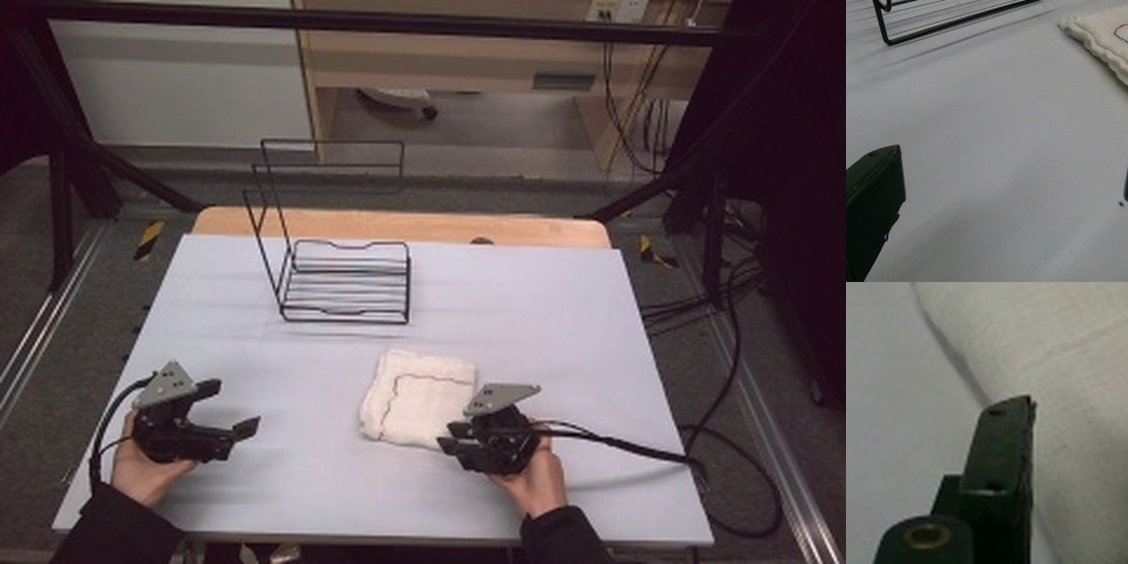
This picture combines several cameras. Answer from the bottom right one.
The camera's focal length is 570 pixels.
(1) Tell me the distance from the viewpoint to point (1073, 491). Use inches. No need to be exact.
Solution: 4
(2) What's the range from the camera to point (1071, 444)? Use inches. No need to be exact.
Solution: 4
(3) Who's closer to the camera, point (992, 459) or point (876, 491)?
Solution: point (992, 459)
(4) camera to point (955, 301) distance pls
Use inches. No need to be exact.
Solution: 6
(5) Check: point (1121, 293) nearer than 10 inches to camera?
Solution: yes
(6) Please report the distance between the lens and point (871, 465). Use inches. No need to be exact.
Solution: 6
